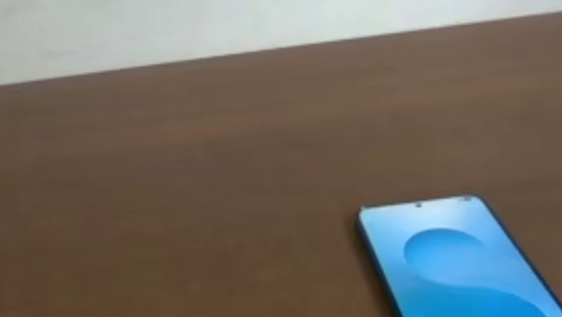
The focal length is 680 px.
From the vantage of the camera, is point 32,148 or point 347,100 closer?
point 32,148

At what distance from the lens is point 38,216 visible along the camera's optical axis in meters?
0.421

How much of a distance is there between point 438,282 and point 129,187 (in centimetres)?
20.7

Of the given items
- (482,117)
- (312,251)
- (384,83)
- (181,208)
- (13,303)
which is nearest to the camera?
(13,303)

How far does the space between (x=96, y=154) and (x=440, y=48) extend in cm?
32.6

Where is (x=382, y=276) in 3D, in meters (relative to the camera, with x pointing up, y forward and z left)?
(-0.061, 0.364, -0.051)

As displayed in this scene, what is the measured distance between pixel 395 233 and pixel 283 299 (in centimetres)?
7.8

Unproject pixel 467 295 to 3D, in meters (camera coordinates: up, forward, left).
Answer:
(-0.067, 0.349, -0.090)

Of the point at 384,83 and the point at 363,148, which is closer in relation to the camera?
the point at 363,148

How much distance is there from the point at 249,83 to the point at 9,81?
223 millimetres

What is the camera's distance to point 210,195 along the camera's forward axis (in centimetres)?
43.9

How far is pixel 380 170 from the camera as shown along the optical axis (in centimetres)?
46.0

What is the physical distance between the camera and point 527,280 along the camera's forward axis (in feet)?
1.169

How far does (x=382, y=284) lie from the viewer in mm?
366

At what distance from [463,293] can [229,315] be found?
0.117 m

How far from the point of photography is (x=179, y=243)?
1.304 feet

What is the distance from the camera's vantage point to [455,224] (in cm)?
39.5

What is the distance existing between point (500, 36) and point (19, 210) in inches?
17.92

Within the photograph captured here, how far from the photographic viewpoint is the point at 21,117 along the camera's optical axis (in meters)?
0.537

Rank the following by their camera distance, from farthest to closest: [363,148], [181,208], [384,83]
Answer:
[384,83] > [363,148] > [181,208]

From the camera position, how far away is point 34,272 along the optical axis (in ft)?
1.232

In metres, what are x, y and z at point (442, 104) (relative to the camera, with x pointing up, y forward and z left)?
(0.042, 0.535, -0.121)
